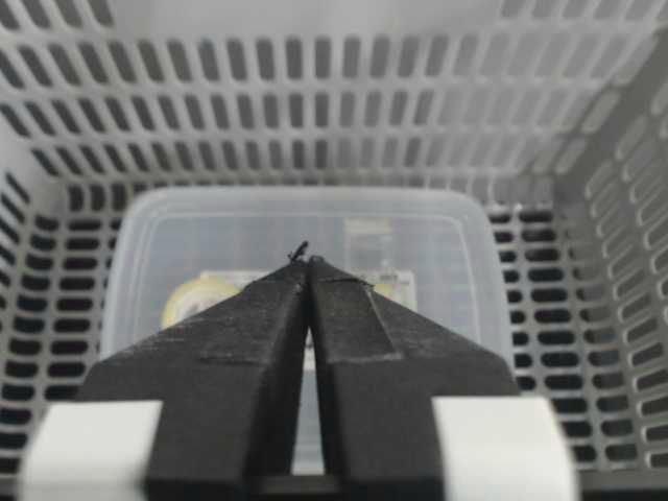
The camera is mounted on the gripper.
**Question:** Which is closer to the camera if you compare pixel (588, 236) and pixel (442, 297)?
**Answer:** It looks like pixel (442, 297) is nearer.

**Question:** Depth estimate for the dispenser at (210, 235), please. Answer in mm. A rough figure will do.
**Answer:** Roughly 363 millimeters.

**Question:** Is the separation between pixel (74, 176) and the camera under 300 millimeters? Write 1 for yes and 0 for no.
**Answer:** 0

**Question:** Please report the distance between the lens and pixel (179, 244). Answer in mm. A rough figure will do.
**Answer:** Close to 360 millimeters.

